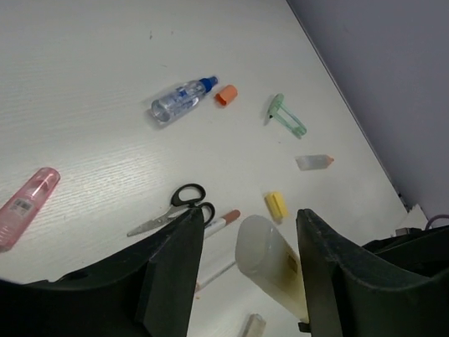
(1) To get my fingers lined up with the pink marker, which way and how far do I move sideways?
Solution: 218 millimetres left.
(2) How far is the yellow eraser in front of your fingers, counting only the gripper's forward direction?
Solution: Approximately 208 millimetres.
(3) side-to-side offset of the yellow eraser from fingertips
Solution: 27 millimetres right.
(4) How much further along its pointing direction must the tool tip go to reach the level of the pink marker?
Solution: Approximately 71 millimetres.
